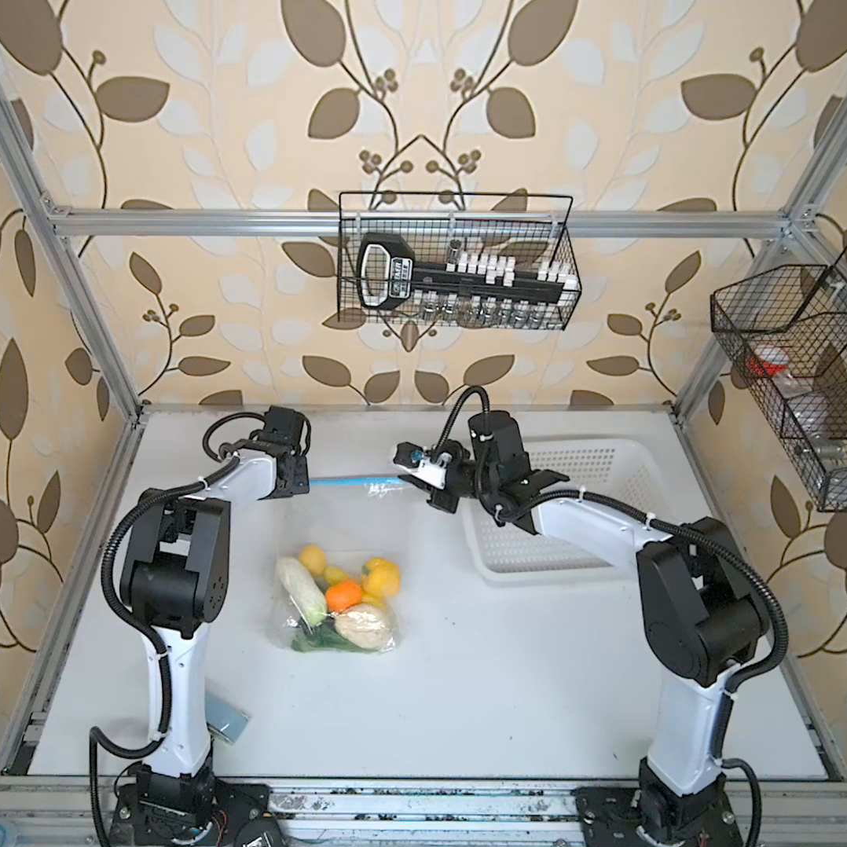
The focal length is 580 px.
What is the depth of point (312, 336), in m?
1.123
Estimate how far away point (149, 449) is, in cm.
118.3
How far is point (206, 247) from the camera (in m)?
0.990
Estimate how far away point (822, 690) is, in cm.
91.0
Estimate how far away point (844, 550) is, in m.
0.892
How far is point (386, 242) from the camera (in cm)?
82.2
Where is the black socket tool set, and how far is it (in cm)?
(390, 275), 85.6 cm
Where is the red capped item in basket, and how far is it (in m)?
(773, 360), 0.822 m
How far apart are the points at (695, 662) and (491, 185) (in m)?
0.735
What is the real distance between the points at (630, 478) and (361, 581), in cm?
52.8
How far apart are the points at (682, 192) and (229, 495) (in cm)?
84.0
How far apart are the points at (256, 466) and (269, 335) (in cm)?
46.8
